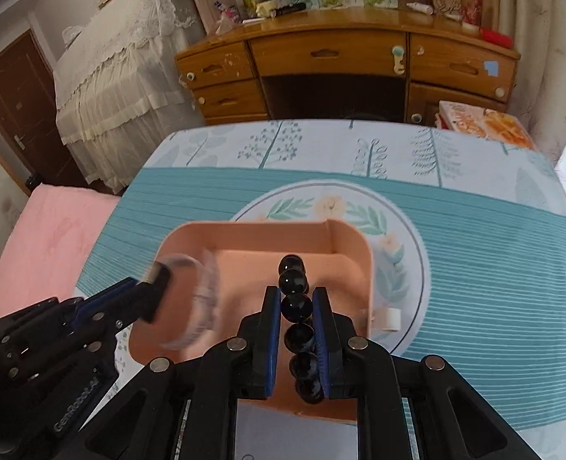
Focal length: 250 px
Between the spot at (360, 153) and the spot at (412, 265), what's closest to the camera?
Answer:
The spot at (412, 265) is closer to the camera.
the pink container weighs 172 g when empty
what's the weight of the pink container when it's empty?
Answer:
172 g
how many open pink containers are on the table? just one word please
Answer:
one
Figure out whether the tray seen at (350, 235) or the spot at (346, 167) is nearer the camera.
Answer:
I'd say the tray seen at (350, 235).
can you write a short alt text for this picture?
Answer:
a black gripper reaches toward a string of round black beads at a pink container on a patterned table.
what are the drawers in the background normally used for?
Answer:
storing things
Distance from the spot at (301, 298) to the tray seen at (350, 235), in centimeters?
Answer:
I'd say 8.0 cm.
dist the spot at (430, 113) to the spot at (192, 334), in centimeters?
Answer:
approx 87.6 cm
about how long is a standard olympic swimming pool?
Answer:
an olympic swimming pool is 50 metres long.
